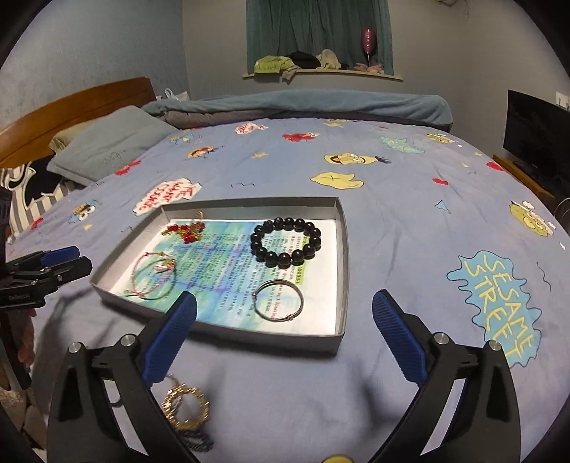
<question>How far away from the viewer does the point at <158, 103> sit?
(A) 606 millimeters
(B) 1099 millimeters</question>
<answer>(B)</answer>
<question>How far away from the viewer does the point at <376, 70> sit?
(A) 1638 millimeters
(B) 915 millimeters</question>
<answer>(A)</answer>
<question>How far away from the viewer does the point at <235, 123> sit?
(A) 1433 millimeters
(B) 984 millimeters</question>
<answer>(B)</answer>
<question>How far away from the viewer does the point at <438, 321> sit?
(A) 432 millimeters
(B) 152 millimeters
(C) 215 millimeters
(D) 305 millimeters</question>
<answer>(B)</answer>
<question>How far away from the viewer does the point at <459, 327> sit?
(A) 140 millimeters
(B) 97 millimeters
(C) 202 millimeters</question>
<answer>(A)</answer>
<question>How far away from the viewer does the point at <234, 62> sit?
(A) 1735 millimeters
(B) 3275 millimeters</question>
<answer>(A)</answer>
